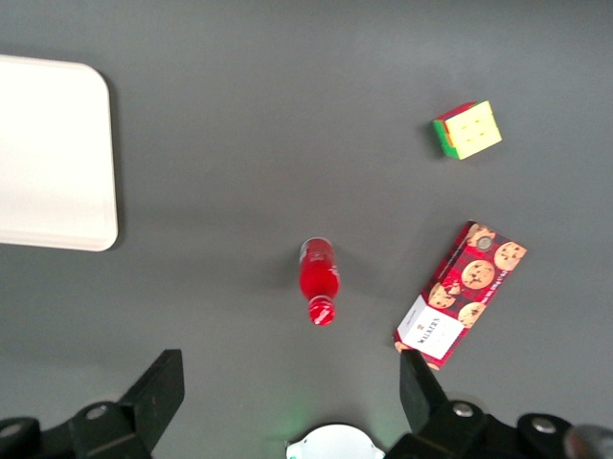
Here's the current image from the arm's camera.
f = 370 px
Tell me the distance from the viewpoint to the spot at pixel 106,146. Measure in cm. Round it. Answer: 52 cm
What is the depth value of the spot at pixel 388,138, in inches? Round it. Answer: 21 in
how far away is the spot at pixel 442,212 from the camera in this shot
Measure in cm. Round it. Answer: 57 cm
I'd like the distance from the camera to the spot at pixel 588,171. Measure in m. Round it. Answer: 0.55 m
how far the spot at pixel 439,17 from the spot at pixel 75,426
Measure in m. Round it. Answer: 0.56 m
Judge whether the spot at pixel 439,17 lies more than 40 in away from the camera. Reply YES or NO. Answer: NO
